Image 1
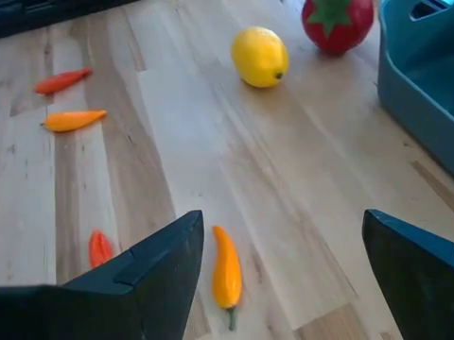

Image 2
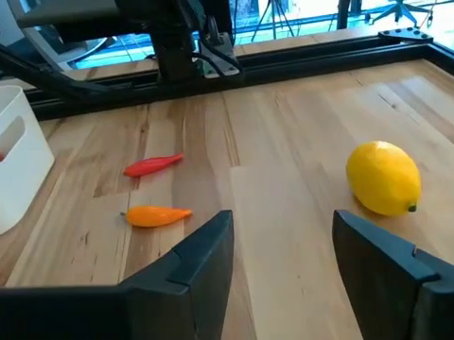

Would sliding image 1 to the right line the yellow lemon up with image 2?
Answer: Yes
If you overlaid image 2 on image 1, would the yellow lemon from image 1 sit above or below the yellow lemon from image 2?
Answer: Above
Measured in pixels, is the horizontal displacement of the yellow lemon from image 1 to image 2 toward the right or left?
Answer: Right
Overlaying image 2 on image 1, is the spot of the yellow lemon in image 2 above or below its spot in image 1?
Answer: Below
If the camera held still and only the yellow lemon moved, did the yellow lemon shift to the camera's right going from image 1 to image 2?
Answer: Yes
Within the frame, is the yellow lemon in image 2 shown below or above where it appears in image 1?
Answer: Below
